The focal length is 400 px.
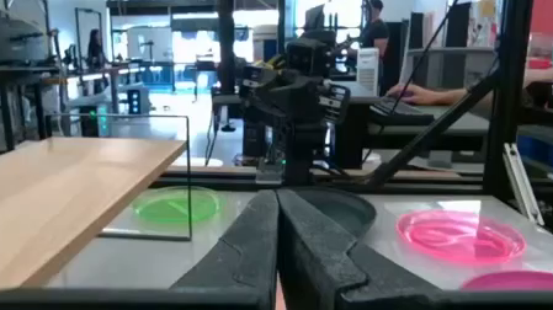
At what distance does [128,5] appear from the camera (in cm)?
455.1

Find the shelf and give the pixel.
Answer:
(4, 214)

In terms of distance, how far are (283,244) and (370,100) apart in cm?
104.2

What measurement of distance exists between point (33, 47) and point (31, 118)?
2.382 feet

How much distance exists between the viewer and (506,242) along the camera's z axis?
56.7cm

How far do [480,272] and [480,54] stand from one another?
2.42 metres

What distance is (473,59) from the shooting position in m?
2.60

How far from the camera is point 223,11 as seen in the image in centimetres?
109.3

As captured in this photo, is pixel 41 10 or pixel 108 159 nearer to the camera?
pixel 108 159

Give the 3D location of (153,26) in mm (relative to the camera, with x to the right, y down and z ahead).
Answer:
(-1452, -1513, 4530)

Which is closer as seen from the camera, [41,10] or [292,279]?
[292,279]

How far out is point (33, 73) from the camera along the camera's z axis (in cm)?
355.5

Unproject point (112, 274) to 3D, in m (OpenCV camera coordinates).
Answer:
(-0.201, 0.147, 0.474)

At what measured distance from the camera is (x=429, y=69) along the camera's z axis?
8.924ft

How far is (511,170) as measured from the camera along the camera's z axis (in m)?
0.72

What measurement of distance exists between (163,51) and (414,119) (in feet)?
13.10

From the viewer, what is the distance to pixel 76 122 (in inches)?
158.52

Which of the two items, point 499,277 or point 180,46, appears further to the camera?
point 180,46
